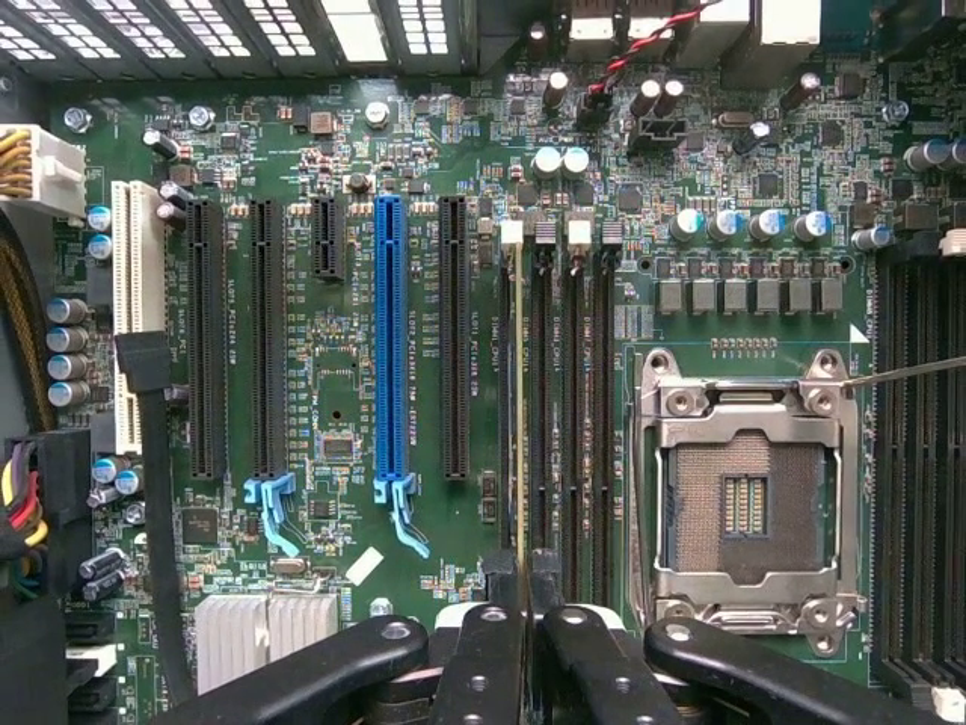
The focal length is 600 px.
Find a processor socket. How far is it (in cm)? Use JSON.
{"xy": [749, 505], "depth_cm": 19.6}
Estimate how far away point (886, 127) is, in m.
0.195
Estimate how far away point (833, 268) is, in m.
0.195
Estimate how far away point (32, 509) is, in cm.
15.8
